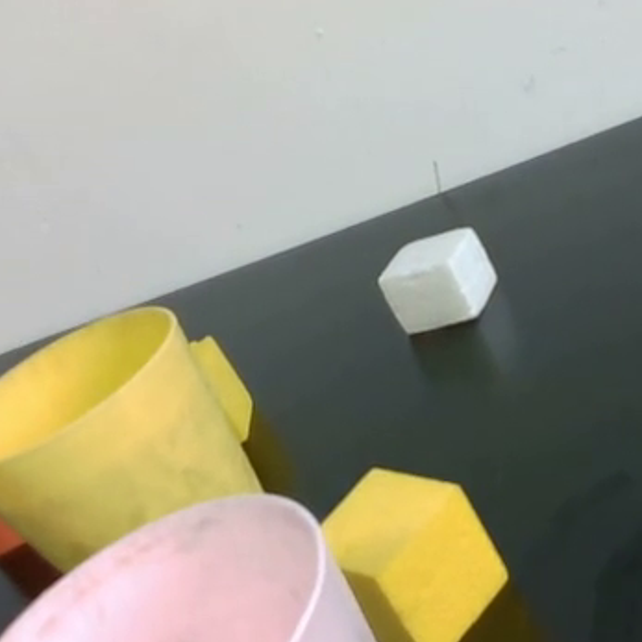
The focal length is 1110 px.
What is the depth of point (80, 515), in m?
0.332
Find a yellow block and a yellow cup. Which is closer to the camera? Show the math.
Yellow block: pixel (406, 535), depth ≈ 26.9 cm
Yellow cup: pixel (115, 430), depth ≈ 32.7 cm
Depths: 26.9 < 32.7
Closer: yellow block
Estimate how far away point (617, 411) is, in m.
0.330
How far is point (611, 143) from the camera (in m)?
0.501
